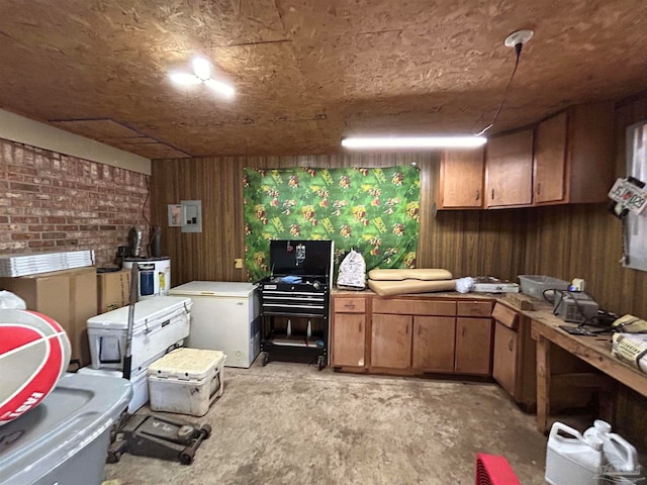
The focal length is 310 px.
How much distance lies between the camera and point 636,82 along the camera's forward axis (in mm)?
1909

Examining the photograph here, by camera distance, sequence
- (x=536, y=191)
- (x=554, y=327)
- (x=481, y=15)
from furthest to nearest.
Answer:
(x=536, y=191), (x=554, y=327), (x=481, y=15)

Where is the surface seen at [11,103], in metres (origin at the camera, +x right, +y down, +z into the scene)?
(-2.29, -1.02, 2.25)

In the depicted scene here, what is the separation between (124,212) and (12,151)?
125 cm

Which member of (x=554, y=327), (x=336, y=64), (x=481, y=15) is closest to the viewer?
(x=481, y=15)

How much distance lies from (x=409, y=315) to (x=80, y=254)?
3.07m

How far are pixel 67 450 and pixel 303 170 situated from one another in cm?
327

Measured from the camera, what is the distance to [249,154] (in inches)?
148

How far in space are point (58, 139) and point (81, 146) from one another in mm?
235

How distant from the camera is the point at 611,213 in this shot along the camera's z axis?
2271mm

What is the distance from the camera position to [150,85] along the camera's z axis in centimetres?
195

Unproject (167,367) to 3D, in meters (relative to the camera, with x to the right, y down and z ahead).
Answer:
(-1.28, 1.03, 2.53)

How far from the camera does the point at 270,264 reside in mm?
3830

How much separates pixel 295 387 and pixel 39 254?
7.82 feet

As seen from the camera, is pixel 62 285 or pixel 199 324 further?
pixel 199 324

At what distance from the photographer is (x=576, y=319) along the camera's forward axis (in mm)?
2148

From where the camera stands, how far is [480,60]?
5.36 ft

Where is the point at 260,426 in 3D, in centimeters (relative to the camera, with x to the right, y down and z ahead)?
(-49, 144, 239)

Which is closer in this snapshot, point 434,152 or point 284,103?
point 284,103

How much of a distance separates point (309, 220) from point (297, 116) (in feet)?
4.92

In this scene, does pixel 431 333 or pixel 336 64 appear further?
pixel 431 333

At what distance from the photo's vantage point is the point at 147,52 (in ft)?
5.17

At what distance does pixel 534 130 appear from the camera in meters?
2.67
